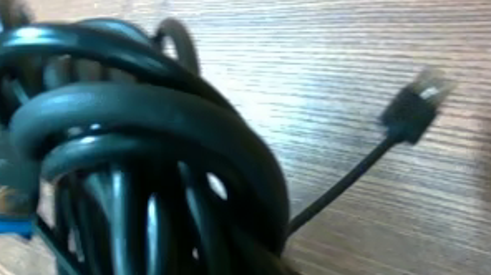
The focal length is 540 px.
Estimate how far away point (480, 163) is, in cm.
18.5
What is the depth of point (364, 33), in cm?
23.2
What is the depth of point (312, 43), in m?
0.248
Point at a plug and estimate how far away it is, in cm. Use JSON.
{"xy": [408, 115], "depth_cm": 20.1}
